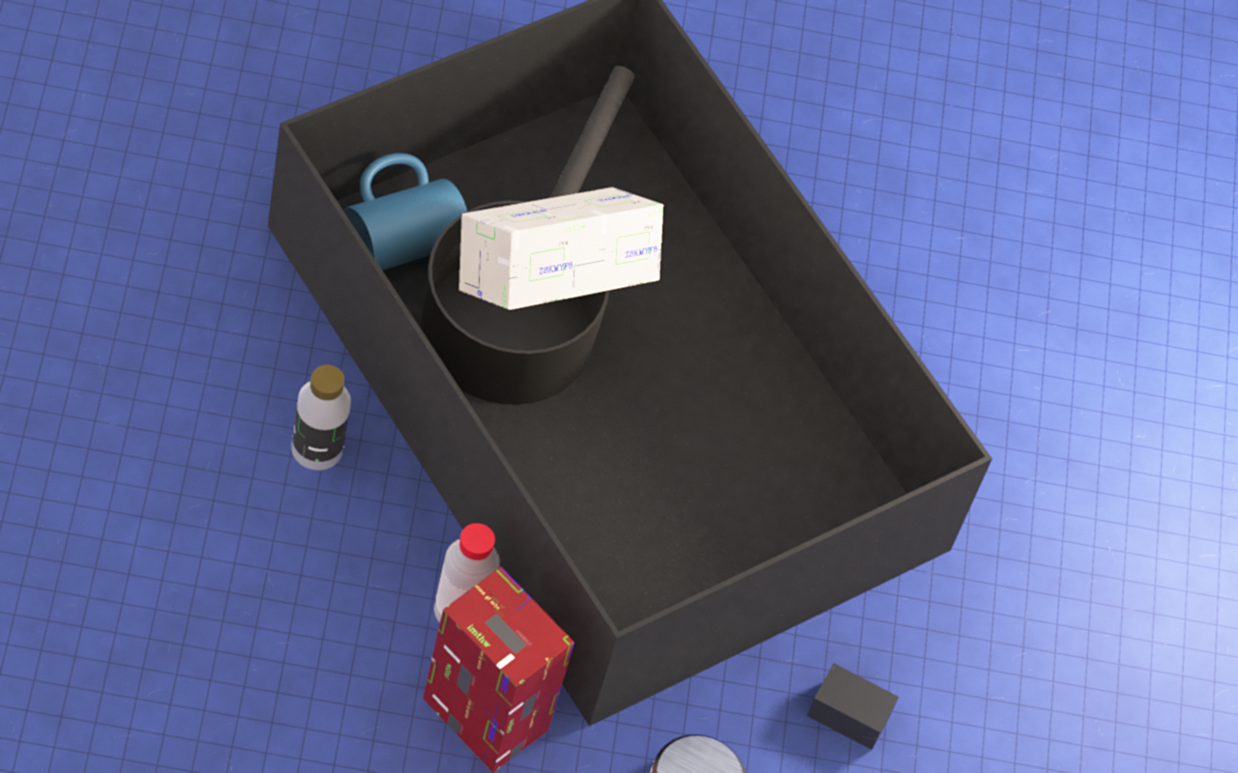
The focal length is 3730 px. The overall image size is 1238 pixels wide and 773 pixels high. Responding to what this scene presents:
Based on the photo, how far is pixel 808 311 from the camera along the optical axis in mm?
3552

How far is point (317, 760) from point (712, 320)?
0.61 m

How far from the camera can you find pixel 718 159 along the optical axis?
11.789ft

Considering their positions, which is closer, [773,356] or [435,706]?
[435,706]

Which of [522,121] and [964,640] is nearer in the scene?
[964,640]

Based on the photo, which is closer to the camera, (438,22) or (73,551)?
(73,551)

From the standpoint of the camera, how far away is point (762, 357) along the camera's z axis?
11.737ft

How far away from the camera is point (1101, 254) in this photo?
3.70 meters

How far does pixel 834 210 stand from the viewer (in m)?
3.69

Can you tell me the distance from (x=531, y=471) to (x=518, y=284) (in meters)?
0.22

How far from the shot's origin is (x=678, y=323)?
11.757ft

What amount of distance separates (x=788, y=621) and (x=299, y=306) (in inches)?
21.89

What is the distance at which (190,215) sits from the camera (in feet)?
11.71

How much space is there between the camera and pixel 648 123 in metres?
3.70

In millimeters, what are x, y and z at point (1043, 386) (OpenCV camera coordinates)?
(410, 0, 3610)

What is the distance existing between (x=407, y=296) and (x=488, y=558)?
366 mm

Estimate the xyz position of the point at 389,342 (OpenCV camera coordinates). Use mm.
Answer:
(-210, -40, 3408)
